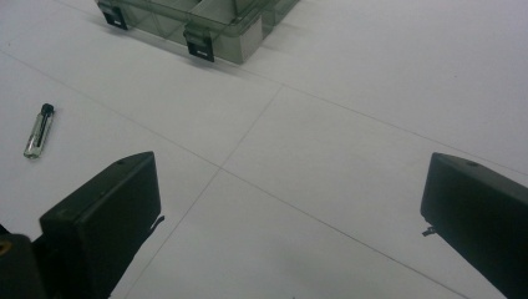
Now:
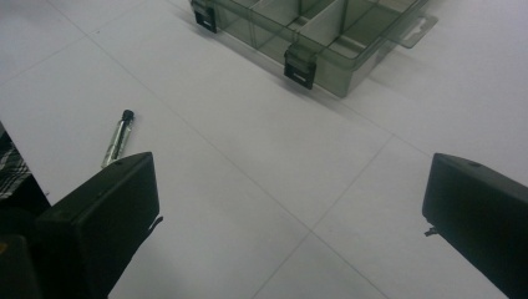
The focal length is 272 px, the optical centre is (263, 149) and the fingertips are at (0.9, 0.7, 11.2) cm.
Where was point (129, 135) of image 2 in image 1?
[51, 125]
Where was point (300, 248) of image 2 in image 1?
[213, 182]
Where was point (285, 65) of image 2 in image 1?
[188, 45]
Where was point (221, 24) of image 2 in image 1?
[130, 21]
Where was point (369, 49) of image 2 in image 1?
[248, 16]
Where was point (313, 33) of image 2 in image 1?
[206, 13]
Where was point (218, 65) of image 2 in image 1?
[132, 56]
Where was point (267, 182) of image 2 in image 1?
[181, 139]
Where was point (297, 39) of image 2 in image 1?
[190, 19]
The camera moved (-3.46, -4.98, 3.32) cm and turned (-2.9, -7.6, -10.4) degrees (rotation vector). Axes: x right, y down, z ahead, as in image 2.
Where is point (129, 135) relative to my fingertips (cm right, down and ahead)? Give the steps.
In image 1: (51, 125)
Lens distortion: small
With the camera's turn undone = (51, 125) rotated by (2.9, 7.6, 10.4) degrees = (110, 82)
Disparity in y = 82 - 135 = -53 px
Pixels from centre = 82 - 149 = -67 px
Depth = (focal length * move down - pixels from centre * move ahead) / disparity = (272 * (-4.98) - (-67) * 3.32) / (-53) = (-1354.56 - (-222.44)) / (-53) = -1132.12 / (-53) = 21.4 cm
Right of the camera = (x - centre x) * depth / focal length = (129 - 263) * 21.4 / 272 = -10.5 cm
Down from the camera = (y - centre y) * depth / focal length = (135 - 149) * 21.4 / 272 = -1.1 cm
Offset = (right, down, depth) - fingertips = (-10.5, -1.1, 21.4) - (0.9, 0.7, 11.2) = (-11.4, -1.8, 10.2) cm
Would closing now pinch that exact spot? no
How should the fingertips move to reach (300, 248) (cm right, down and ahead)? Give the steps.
In image 1: (213, 182)
Lens distortion: small
With the camera's turn undone = (213, 182) rotated by (2.9, 7.6, 10.4) degrees = (246, 162)
Disparity in y = 162 - 248 = -86 px
Pixels from centre = 162 - 149 = 13 px
Depth = (focal length * move down - pixels from centre * move ahead) / disparity = (272 * (-4.98) - 13 * 3.32) / (-86) = (-1354.56 - 43.16) / (-86) = -1397.72 / (-86) = 16.3 cm
Right of the camera = (x - centre x) * depth / focal length = (300 - 263) * 16.3 / 272 = 2.2 cm
Down from the camera = (y - centre y) * depth / focal length = (248 - 149) * 16.3 / 272 = 5.9 cm
Offset = (right, down, depth) - fingertips = (2.2, 5.9, 16.3) - (0.9, 0.7, 11.2) = (1.3, 5.2, 5.1) cm
Would closing now pinch that exact spot? no
